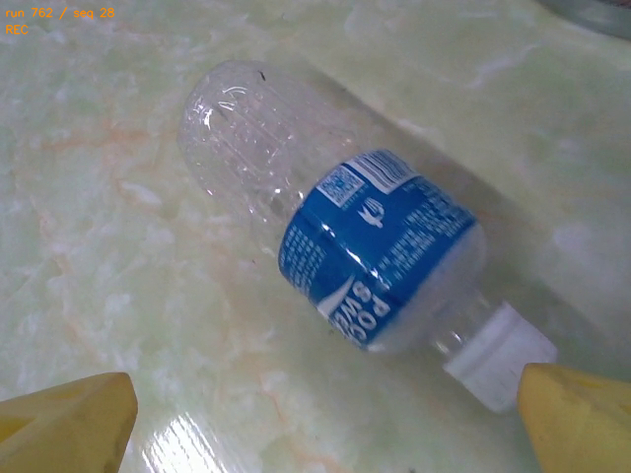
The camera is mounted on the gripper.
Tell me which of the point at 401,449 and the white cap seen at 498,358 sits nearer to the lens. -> the white cap seen at 498,358
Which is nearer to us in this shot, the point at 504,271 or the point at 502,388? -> the point at 502,388
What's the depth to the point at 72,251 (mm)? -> ~212 millimetres
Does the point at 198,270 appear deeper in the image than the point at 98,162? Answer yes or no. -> no
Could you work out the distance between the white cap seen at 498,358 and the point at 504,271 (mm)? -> ~61 millimetres
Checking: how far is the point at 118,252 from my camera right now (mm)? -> ~206 millimetres
